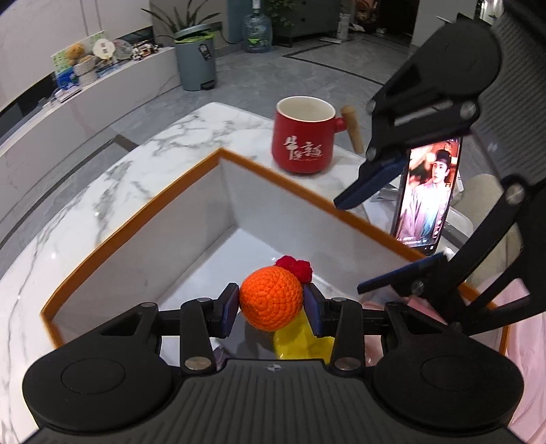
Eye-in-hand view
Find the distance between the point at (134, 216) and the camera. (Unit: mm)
about 181 mm
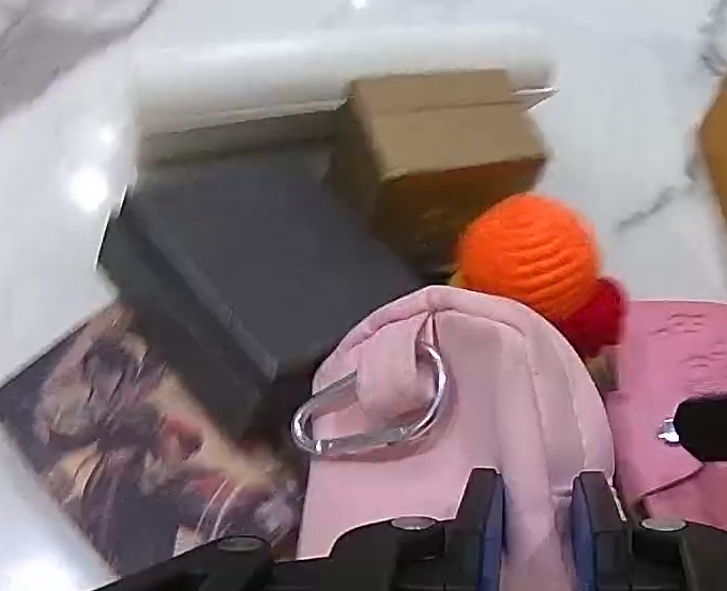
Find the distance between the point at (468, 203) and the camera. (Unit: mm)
about 284 mm
